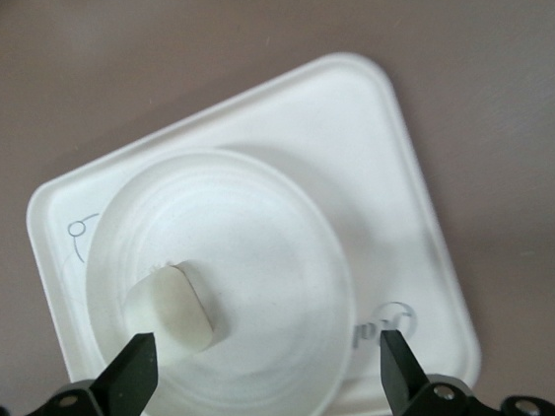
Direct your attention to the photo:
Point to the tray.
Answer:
(390, 149)

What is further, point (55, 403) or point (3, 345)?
point (3, 345)

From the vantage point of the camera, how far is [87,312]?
321 millimetres

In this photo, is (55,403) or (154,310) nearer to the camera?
(55,403)

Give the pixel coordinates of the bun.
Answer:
[174, 306]

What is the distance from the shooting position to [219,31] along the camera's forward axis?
0.264 metres

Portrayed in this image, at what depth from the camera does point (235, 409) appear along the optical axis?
273mm

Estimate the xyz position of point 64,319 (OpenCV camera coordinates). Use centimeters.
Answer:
(-17.6, 9.3, 32.4)

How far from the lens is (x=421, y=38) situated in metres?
0.221

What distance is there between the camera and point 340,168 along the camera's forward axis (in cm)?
23.8

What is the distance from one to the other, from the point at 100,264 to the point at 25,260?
9.0 centimetres

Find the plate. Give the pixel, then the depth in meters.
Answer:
[262, 248], 0.260 meters

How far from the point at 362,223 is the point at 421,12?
13.2 cm

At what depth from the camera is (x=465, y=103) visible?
215 mm

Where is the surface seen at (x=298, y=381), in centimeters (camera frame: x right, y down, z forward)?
(1.4, 11.6, 25.7)

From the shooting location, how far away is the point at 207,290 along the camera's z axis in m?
0.277

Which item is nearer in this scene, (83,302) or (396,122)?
(396,122)

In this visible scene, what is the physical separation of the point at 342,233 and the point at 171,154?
5.03 inches

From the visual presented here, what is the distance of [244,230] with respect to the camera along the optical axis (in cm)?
26.3

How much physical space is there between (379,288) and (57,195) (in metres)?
0.264
